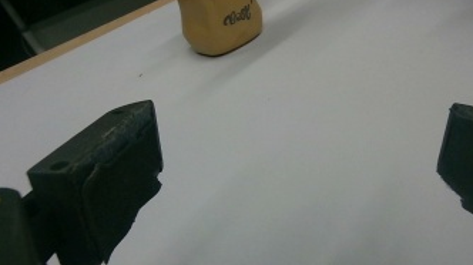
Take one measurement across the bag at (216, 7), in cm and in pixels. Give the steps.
Actual size ≈ 7.5 cm
Edge pixels: (180, 15), (256, 0)
Size in the image = √((256 - 180)² + (15 - 0)²) = 77 px
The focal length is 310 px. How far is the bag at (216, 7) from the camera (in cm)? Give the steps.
Distance = focal length × actual size / size in the image = 310 × 7.5 / 77 = 30.2 cm
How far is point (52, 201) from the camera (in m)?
0.064
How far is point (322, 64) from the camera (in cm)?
27.5
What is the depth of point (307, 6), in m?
0.375
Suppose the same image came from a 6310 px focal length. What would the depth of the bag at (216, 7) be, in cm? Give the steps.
Distance = focal length × actual size / size in the image = 6310 × 7.5 / 77 = 614.6 cm
